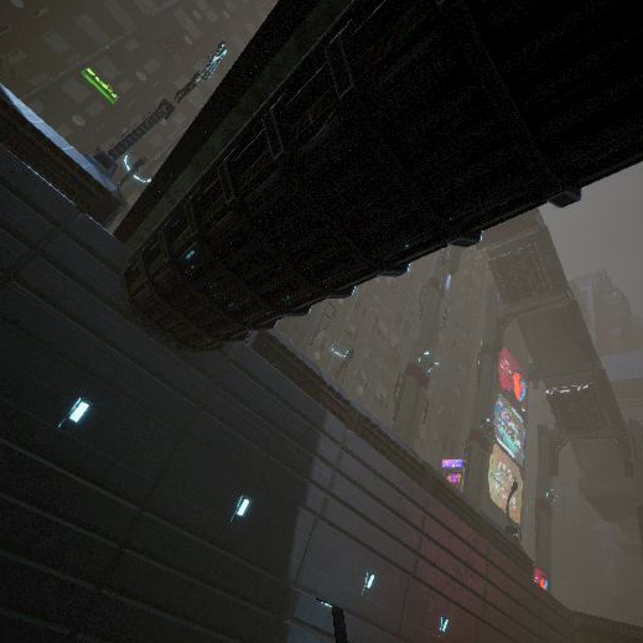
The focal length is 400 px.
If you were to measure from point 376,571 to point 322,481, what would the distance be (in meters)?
4.63

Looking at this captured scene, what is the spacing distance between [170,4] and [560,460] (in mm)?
80897

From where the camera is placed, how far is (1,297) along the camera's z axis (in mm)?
8980

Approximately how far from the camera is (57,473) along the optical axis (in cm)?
874

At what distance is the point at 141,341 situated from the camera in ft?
36.2

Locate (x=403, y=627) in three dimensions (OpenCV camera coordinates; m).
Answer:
(3.28, 12.39, 15.44)

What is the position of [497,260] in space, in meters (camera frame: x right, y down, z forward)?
(15.58, -5.25, 37.24)

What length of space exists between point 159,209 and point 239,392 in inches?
238

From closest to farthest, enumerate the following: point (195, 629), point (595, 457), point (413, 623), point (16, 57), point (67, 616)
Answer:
point (67, 616) < point (195, 629) < point (413, 623) < point (16, 57) < point (595, 457)

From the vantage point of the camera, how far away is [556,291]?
36.7 meters

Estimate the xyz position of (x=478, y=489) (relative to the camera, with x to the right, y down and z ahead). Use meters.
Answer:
(11.93, 12.96, 30.39)

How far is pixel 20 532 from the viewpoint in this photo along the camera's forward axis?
7958 mm

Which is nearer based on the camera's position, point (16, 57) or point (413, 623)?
point (413, 623)

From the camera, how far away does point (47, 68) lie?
22896 millimetres

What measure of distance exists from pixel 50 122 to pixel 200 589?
76.8 feet

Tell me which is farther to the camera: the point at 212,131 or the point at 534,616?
the point at 534,616

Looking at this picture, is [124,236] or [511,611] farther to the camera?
[511,611]

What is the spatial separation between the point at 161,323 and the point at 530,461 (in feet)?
262

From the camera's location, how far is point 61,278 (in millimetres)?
10018

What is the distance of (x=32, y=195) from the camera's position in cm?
1011

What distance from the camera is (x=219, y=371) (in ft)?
42.3

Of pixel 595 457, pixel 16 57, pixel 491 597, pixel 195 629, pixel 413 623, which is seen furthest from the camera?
pixel 595 457

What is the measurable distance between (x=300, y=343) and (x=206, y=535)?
1180cm
